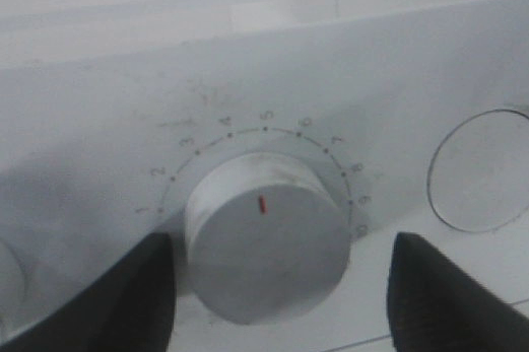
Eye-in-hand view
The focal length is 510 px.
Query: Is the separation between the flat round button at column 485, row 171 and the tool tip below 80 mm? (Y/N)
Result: Y.
